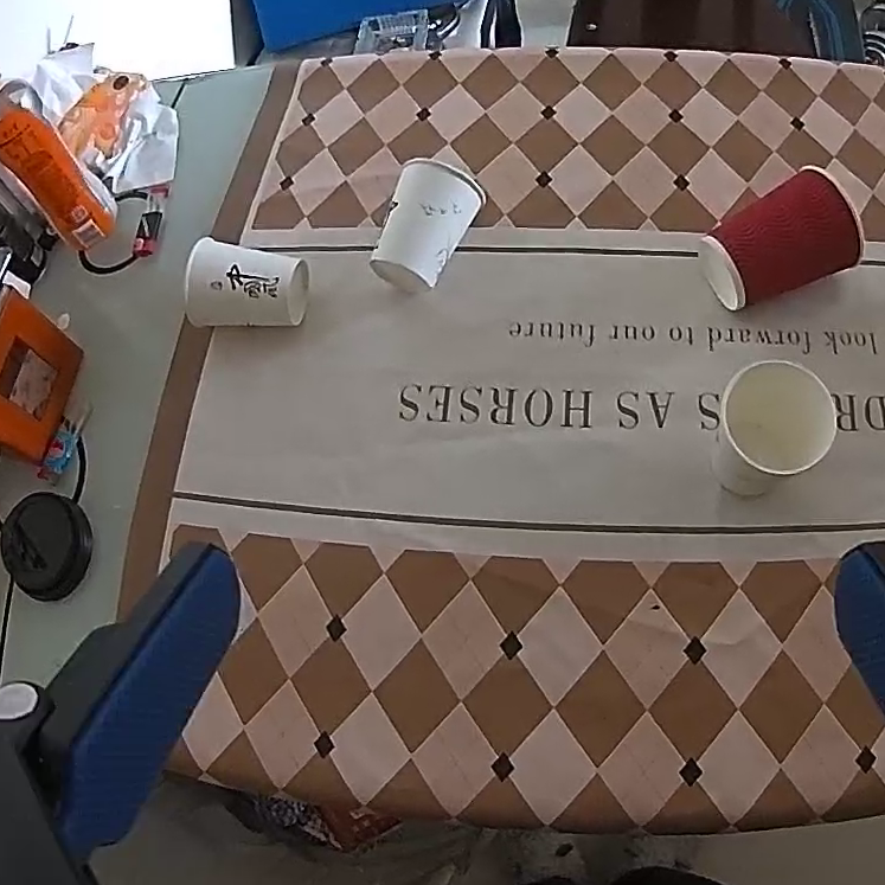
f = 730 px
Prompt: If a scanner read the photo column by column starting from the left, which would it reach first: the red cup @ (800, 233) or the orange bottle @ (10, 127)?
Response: The orange bottle.

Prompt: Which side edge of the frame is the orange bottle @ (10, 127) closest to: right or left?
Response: Left.

